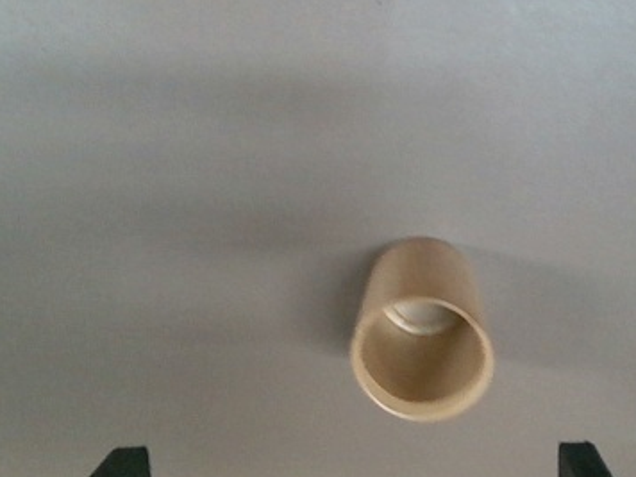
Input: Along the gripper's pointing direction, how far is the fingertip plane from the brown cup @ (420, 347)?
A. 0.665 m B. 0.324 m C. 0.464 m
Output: B
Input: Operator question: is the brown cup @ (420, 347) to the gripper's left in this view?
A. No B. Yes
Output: A
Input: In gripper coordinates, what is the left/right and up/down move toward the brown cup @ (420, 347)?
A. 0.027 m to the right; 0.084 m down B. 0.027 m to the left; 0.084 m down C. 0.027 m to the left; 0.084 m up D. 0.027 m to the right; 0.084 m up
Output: A
